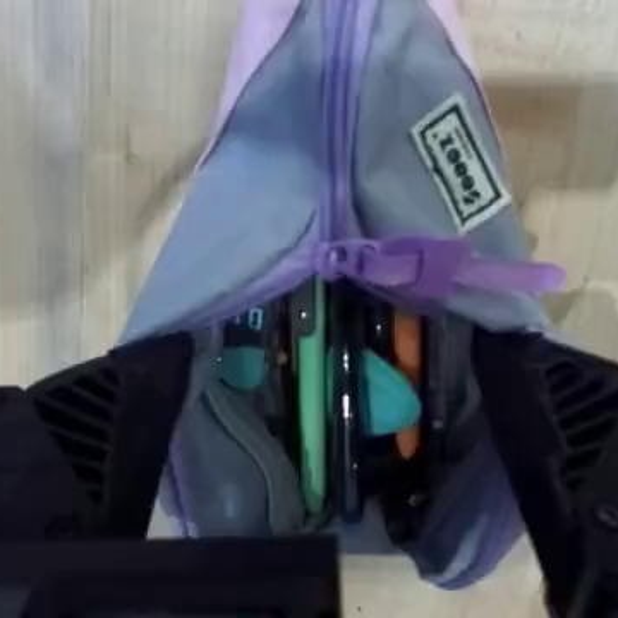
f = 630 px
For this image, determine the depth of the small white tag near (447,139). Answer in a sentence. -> From the viewpoint of this photo, the small white tag near (447,139) is 8.1 inches away.
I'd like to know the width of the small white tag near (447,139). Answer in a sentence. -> The small white tag near (447,139) is approximately 0.7 inches in width.
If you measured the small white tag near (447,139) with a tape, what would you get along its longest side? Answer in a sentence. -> Judging from the image, the small white tag near (447,139) is about 1.6 inches long.
